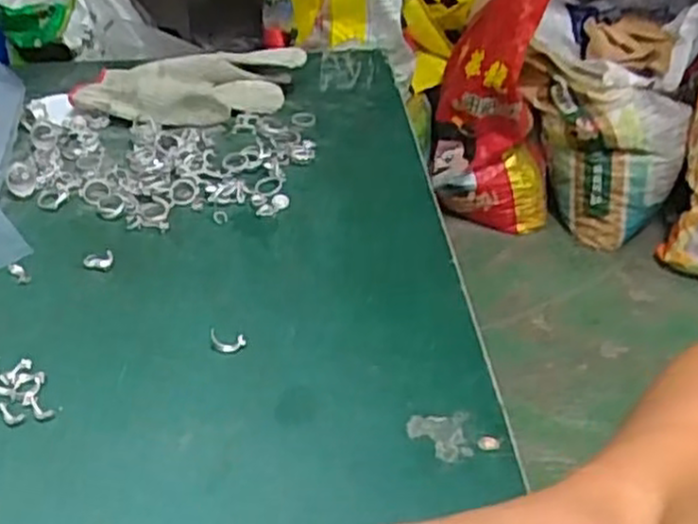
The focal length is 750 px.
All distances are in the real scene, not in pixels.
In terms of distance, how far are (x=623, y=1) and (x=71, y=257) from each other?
1.869 meters

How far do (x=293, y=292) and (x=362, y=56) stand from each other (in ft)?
1.120

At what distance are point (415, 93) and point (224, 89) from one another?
3.835ft

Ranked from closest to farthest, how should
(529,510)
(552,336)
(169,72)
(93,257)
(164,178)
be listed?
(529,510) → (93,257) → (164,178) → (169,72) → (552,336)

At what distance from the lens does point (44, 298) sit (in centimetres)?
45.6

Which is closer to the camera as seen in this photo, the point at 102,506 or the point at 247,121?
the point at 102,506

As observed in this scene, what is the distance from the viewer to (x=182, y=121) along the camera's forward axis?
625 mm

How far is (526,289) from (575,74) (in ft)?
1.501

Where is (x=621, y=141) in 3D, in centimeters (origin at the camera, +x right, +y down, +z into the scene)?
(55.5, -24.7, 171.9)

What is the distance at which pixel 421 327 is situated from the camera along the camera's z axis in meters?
0.464

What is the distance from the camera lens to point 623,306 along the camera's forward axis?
1.630m

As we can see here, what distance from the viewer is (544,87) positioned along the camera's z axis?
5.513 ft

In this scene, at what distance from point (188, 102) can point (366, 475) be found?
372 mm

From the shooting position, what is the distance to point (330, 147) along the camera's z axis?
0.615 meters

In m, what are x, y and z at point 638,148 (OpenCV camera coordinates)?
(0.592, -0.231, 1.726)

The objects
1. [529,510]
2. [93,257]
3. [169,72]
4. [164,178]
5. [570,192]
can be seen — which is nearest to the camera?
[529,510]

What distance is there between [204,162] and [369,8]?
37.15 inches

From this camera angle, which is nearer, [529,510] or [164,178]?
[529,510]

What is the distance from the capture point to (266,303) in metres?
0.462

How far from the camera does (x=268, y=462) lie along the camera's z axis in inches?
14.78

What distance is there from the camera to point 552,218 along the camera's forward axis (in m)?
1.820

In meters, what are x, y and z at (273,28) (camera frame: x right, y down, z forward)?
(-0.163, -0.480, 1.582)
